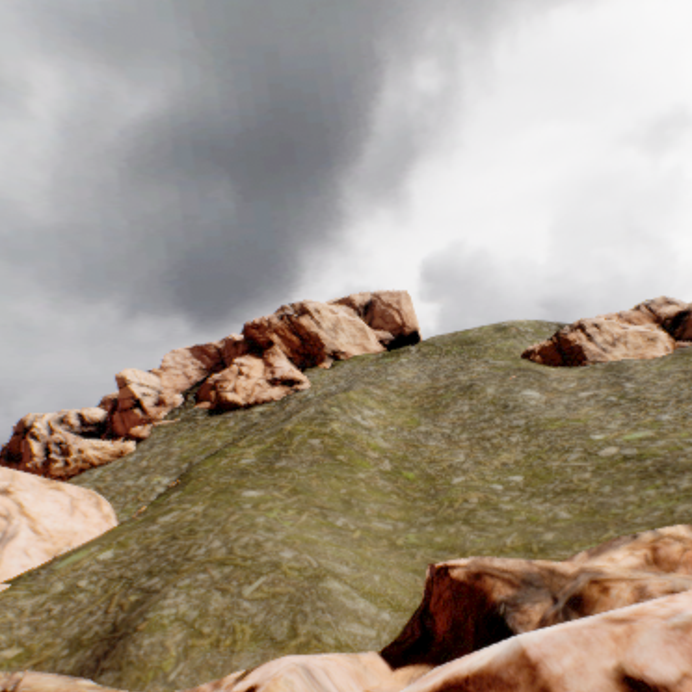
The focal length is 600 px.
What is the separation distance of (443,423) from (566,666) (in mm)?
43997

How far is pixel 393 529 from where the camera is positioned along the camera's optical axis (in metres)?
27.6

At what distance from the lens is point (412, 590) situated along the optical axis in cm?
2015

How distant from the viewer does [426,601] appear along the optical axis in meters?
15.6

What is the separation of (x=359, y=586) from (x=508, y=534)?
27.6ft

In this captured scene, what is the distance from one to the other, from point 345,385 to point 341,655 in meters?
56.8

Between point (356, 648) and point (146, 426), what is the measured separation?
66.2 meters

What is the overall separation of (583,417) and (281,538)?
85.4ft

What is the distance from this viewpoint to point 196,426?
7325 cm

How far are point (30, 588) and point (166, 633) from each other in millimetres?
10731

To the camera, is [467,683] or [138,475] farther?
[138,475]

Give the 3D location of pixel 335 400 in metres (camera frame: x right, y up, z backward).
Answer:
(-0.57, -4.90, -50.92)

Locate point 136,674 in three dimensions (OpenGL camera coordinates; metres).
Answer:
(-5.65, -9.15, -16.88)

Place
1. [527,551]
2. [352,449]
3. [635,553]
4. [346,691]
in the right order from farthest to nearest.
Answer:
[352,449], [527,551], [635,553], [346,691]

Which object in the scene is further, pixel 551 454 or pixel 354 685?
pixel 551 454

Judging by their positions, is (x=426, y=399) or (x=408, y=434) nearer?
(x=408, y=434)

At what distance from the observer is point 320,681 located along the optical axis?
1274 cm

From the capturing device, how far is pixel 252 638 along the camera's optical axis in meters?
17.5

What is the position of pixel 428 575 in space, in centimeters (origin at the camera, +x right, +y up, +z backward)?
(230, -634, -1568)

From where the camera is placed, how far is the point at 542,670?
3780 millimetres

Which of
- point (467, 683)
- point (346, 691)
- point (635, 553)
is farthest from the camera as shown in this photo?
point (635, 553)

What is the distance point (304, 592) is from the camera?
19319mm

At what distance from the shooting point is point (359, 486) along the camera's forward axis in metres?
33.3
